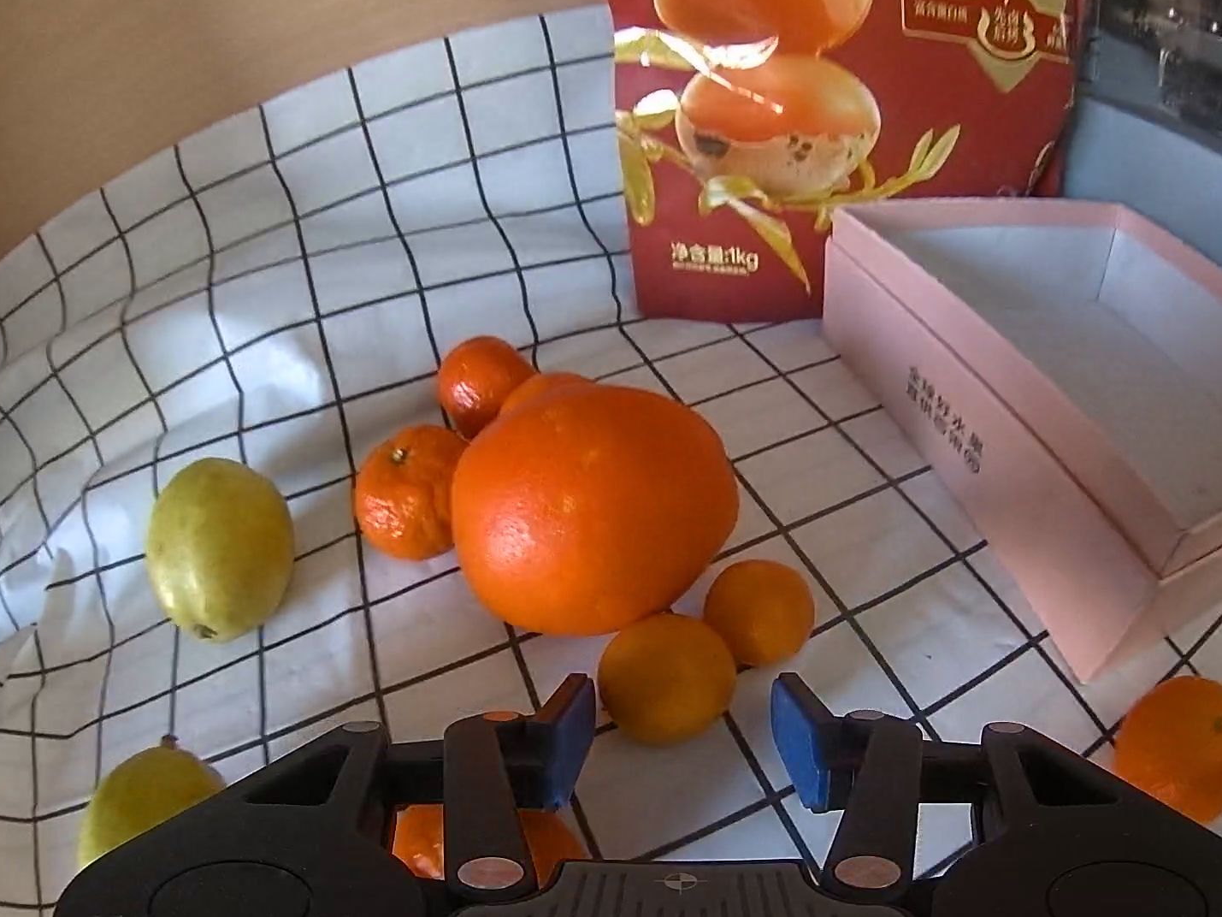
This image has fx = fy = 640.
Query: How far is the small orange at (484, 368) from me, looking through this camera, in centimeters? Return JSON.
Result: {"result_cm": 22.5}
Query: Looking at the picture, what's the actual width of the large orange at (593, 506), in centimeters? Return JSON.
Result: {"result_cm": 7.6}
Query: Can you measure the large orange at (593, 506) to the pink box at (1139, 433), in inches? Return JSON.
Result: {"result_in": 9.6}
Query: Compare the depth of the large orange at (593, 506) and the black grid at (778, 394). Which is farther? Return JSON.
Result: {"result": "black grid"}
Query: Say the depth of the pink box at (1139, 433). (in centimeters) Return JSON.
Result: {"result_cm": 23.0}
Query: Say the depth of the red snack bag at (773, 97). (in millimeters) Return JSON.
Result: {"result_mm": 213}
